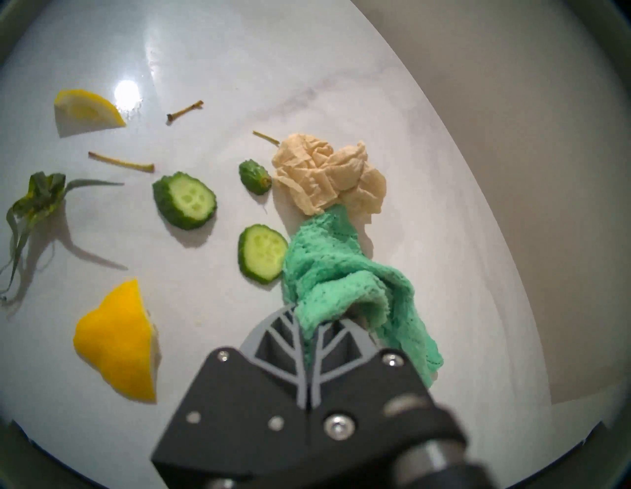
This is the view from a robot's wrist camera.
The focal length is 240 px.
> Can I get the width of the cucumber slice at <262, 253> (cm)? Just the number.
2.5
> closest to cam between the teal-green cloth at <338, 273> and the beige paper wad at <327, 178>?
teal-green cloth
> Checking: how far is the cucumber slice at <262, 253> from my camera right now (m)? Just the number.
0.121
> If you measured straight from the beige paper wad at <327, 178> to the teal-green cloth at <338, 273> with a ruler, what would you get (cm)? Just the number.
5.8
